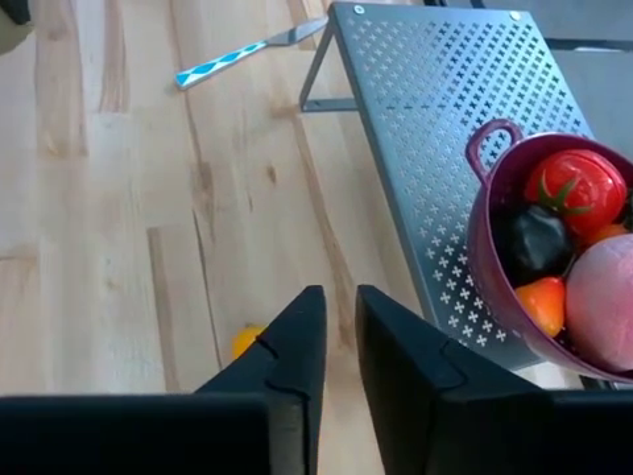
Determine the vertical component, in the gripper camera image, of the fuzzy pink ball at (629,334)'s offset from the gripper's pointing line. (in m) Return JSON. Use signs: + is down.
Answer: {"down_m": 0.060}
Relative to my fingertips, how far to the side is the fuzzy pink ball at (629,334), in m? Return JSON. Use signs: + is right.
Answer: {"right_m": 0.142}
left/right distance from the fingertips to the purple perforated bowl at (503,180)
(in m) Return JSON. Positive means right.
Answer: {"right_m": 0.108}
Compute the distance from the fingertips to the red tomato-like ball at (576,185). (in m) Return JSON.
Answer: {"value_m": 0.209}
